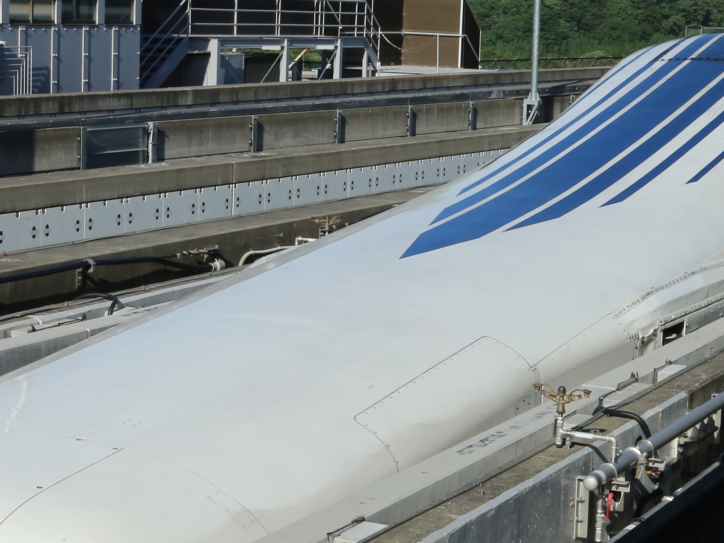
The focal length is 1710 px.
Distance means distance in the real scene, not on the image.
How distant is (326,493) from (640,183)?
6136mm

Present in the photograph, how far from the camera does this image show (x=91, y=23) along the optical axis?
36.1m

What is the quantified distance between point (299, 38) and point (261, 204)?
25.9m

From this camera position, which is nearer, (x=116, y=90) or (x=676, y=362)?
(x=676, y=362)

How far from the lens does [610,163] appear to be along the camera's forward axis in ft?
48.2

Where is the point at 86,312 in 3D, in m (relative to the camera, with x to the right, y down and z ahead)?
(-2.30, 0.35, 14.33)

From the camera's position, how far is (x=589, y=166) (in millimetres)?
14650

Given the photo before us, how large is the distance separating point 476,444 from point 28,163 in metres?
14.1

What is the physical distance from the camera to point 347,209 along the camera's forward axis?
22620mm

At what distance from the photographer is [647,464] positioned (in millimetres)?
9863

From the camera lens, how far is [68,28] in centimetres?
3529

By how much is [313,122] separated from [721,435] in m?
19.5

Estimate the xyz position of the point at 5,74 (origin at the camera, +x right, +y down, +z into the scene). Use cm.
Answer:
(-695, -384, 3338)

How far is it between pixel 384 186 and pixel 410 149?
1557 mm

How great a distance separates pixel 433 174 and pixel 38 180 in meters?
10.8

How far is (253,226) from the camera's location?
2035 centimetres

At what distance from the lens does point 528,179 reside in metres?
14.4

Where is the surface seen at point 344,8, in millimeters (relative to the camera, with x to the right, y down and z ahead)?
(-558, -8649, 56101)

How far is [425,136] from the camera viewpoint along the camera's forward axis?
33.6 m
